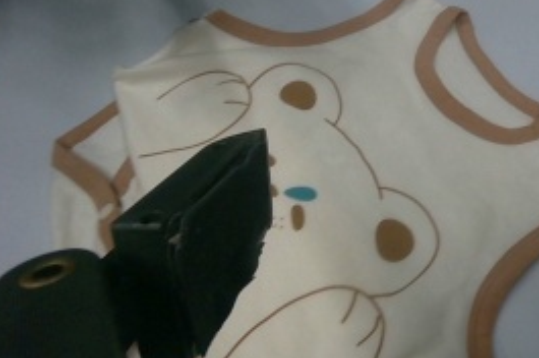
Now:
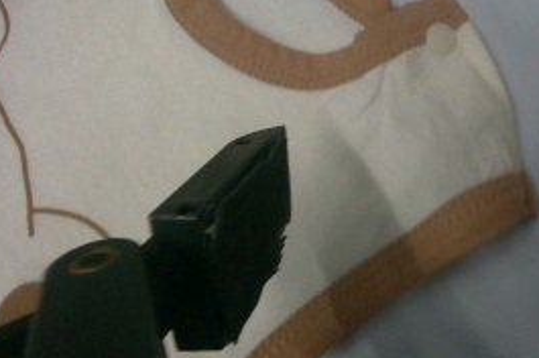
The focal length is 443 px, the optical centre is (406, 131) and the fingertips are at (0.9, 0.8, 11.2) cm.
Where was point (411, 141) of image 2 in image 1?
out of view
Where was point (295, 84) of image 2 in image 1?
[503, 141]
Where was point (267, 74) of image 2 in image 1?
[486, 135]
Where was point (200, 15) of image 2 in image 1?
[450, 105]
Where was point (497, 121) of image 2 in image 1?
out of view
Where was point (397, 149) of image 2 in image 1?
out of view
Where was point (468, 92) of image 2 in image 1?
out of view
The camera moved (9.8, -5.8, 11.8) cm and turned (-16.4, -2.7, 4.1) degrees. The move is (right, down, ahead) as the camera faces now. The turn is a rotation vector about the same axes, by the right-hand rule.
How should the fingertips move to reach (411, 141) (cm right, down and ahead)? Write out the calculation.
Match in image 1: out of view, so can't triangulate
Depth ≈ 11.9 cm
Right of the camera = (x - centre x) × depth / focal length = (411 - 406) × 11.9 / 443 = 0.1 cm
Down from the camera = (y - centre y) × depth / focal length = (141 - 131) × 11.9 / 443 = 0.3 cm
From the fingertips = (right, down, depth) - fingertips = (0.1, 0.3, 11.9) - (0.9, 0.8, 11.2) = (-0.8, -0.5, 0.7) cm
Would closing now pinch that exact spot? maybe
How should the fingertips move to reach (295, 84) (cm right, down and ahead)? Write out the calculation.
Match in image 1: (503, 141)
Lens distortion: small
Corrected for the turn = (503, 141) rotated by (16.4, 2.7, -4.1) degrees = (525, 3)
Shift in x = 525 - 295 = 230 px
Pixels from centre = 525 - 406 = 119 px
Depth = (focal length × move right - pixels from centre × move ahead) / shift = (443 × 9.8 - 119 × 11.8) / 230 = (4341.4 - 1404.2) / 230 = 2937.2 / 230 = 12.8 cm
Right of the camera = (x - centre x) × depth / focal length = (295 - 406) × 12.8 / 443 = -3.2 cm
Down from the camera = (y - centre y) × depth / focal length = (84 - 131) × 12.8 / 443 = -1.4 cm
From the fingertips = (right, down, depth) - fingertips = (-3.2, -1.4, 12.8) - (0.9, 0.8, 11.2) = (-4.1, -2.2, 1.6) cm
Would closing now pinch that exact spot? no
